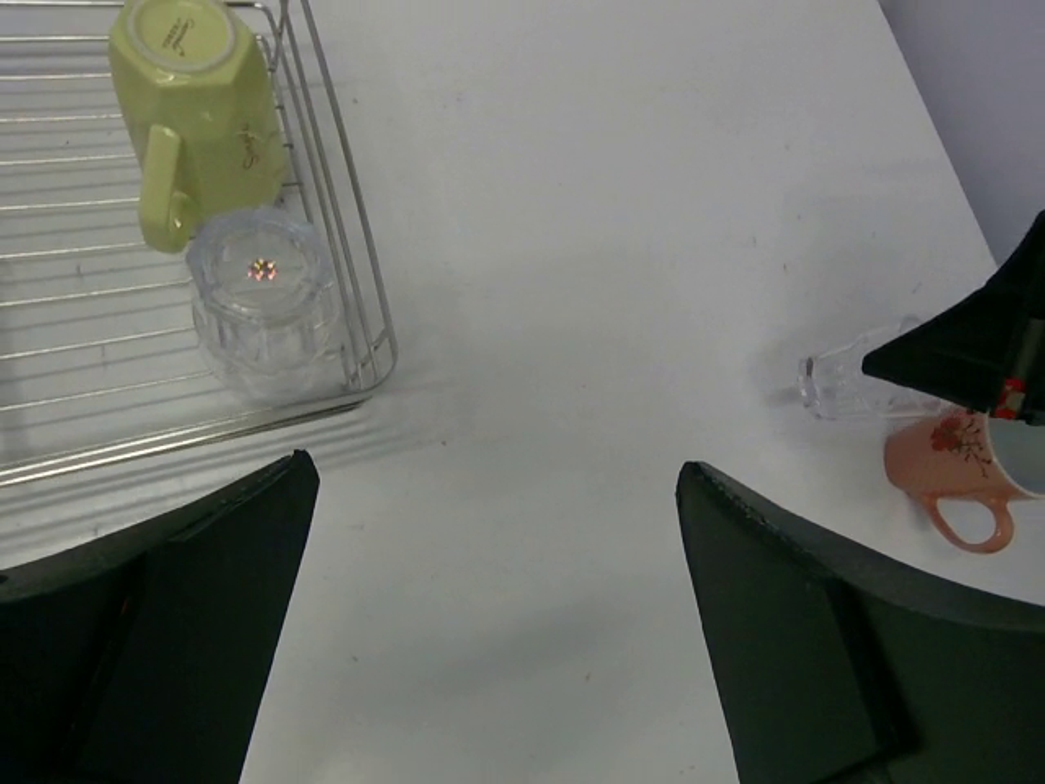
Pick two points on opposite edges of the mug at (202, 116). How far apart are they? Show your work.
True span ≈ 7.4 cm
Endpoints: (129, 131), (273, 103)
Span in pixels = √((273 - 129)² + (131 - 103)²) = 147 px
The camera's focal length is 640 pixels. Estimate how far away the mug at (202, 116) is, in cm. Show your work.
Distance = focal length × true span / span in pixels = 640 × 7.4 / 147 = 32.2 cm
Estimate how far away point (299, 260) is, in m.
0.32
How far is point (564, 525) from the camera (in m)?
0.44
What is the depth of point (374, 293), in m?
0.44
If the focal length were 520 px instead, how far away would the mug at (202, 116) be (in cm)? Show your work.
Distance = focal length × true span / span in pixels = 520 × 7.4 / 147 = 26.2 cm
